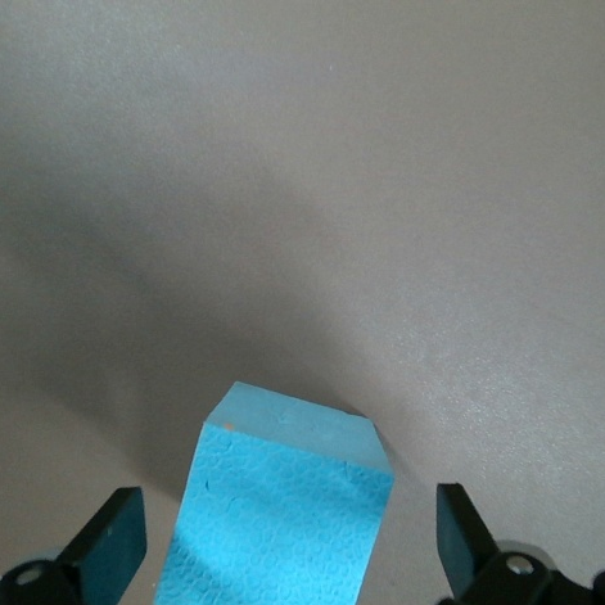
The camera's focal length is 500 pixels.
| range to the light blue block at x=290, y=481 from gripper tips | 2.0cm |
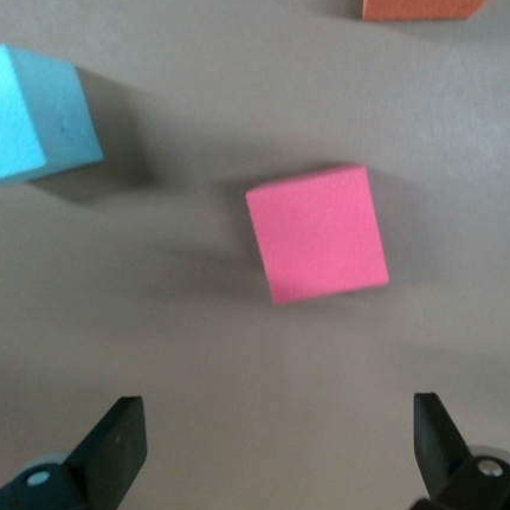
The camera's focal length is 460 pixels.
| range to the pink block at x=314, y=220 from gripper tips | 8.9cm |
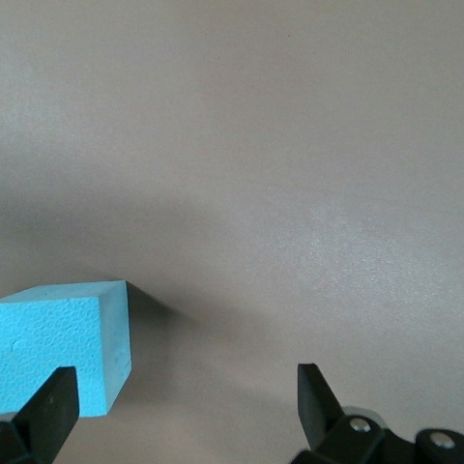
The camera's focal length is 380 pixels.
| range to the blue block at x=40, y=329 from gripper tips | 7.8cm |
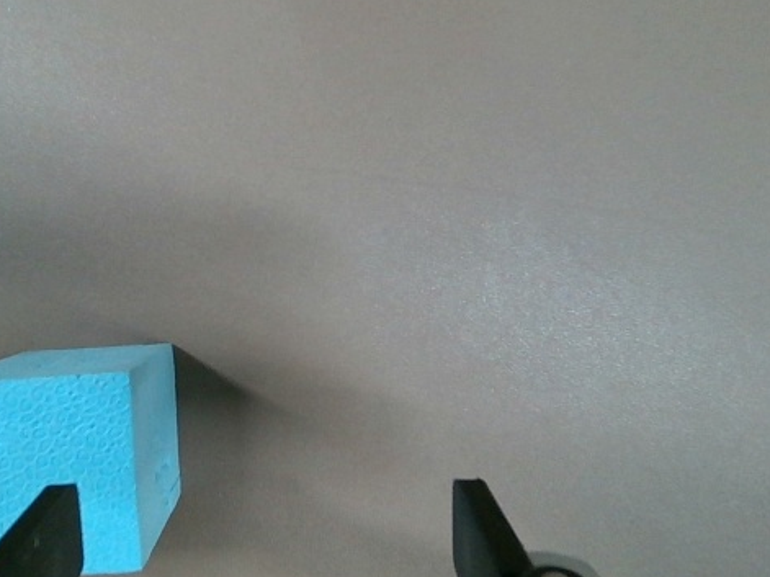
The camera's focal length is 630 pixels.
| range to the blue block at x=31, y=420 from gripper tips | 7.4cm |
